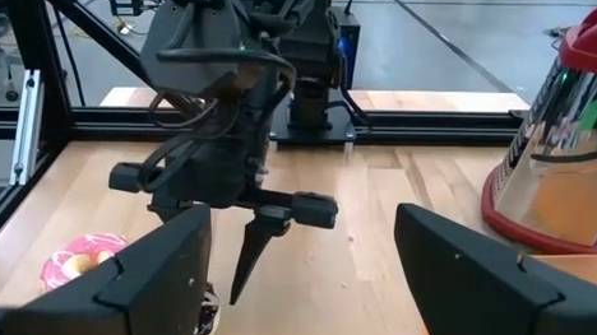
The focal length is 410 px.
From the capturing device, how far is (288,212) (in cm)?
32.3

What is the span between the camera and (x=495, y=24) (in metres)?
4.21

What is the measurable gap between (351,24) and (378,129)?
1.95 m

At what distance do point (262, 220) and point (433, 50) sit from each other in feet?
11.67

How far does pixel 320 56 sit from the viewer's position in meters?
0.52

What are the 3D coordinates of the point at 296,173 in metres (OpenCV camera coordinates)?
(-0.004, 0.008, 0.539)

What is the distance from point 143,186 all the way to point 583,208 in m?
0.40

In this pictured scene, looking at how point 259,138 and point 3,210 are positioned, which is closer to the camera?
point 259,138

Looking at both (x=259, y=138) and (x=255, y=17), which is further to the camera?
(x=259, y=138)

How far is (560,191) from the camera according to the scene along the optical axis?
41.0cm

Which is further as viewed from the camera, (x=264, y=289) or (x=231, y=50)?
(x=264, y=289)

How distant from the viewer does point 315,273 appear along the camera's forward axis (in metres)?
0.40

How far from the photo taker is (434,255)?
0.09 m

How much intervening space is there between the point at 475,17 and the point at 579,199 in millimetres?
4615

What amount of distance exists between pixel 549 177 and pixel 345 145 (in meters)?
0.26

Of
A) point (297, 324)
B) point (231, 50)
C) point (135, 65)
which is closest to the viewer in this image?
point (231, 50)

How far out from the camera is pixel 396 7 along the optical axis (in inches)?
184.24

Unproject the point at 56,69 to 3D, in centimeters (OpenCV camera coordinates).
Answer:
(-32.2, -13.1, 52.3)

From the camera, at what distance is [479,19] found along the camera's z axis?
433.0 cm

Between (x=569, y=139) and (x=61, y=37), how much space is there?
1.941ft

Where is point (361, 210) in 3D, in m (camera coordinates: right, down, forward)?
(0.072, 0.049, 0.486)

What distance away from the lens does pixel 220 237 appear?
435mm

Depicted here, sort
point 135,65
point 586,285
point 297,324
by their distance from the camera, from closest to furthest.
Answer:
1. point 586,285
2. point 297,324
3. point 135,65
